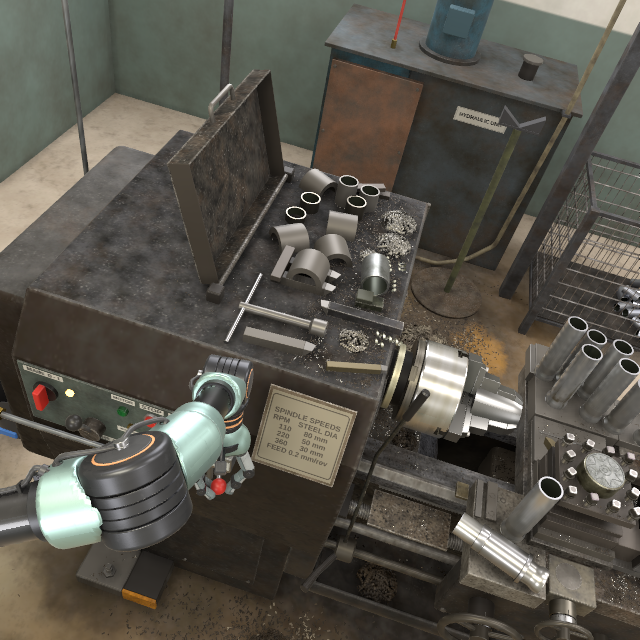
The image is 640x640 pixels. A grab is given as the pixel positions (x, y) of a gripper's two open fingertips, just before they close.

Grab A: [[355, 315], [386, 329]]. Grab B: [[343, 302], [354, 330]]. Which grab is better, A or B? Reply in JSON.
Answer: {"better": "B", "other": "too_narrow"}

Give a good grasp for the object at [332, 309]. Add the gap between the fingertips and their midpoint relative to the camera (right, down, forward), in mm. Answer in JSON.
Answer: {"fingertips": [[366, 333], [375, 311]], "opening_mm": 70, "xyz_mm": [106, 5, 1236]}

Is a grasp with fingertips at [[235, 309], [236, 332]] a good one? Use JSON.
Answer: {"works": false, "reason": "too_narrow"}

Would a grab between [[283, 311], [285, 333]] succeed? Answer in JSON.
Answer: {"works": true}

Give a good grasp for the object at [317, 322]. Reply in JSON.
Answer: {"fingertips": [[278, 308], [279, 331]]}

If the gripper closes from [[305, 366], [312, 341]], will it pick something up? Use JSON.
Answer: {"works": false, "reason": "off_balance"}

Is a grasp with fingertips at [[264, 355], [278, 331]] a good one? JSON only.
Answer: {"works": true}

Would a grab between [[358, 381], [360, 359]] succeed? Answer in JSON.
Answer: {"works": true}

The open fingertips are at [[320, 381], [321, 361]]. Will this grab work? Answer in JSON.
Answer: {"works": false, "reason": "slips"}

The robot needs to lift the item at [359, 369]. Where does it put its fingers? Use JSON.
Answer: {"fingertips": [[356, 357], [356, 382]]}

